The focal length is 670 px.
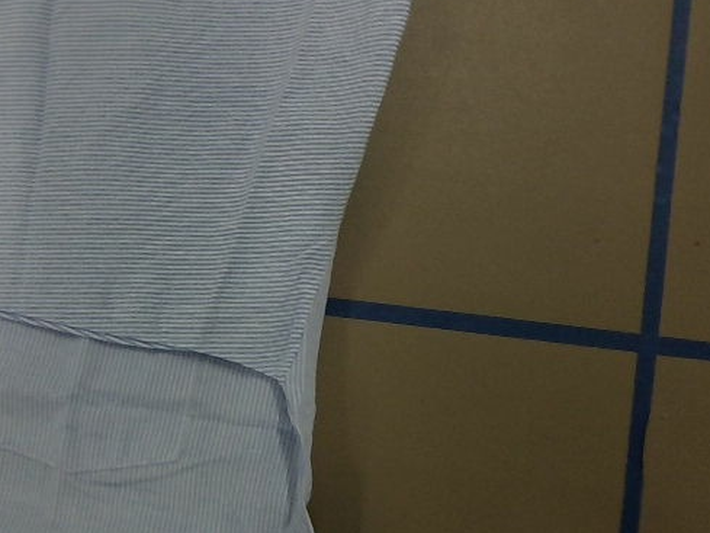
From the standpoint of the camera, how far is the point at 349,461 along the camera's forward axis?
346 millimetres

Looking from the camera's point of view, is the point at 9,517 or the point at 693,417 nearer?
the point at 9,517

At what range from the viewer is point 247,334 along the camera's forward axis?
1.111 feet

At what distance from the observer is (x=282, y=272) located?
0.34 metres

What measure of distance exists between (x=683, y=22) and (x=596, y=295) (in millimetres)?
160

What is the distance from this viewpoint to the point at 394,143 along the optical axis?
1.204 ft

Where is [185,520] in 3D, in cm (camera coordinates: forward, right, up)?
(32.9, -8.5, -12.8)

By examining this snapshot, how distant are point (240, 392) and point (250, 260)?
68mm

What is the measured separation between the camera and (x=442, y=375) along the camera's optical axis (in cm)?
35.4

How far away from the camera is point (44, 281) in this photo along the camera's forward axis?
338 mm

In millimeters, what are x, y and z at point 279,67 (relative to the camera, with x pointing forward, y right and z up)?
(359, -40, 105)

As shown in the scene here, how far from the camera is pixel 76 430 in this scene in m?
0.33

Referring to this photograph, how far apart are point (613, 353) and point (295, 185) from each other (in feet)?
0.62

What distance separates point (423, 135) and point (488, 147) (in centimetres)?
3.6

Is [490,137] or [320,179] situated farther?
[490,137]

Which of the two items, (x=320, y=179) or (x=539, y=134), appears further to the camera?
(x=539, y=134)

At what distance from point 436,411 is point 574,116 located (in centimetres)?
17.6

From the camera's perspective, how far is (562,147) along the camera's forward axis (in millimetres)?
373

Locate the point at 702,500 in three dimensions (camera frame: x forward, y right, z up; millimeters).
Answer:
(358, 182, -123)

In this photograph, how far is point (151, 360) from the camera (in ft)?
1.11

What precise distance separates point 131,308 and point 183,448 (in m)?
0.08
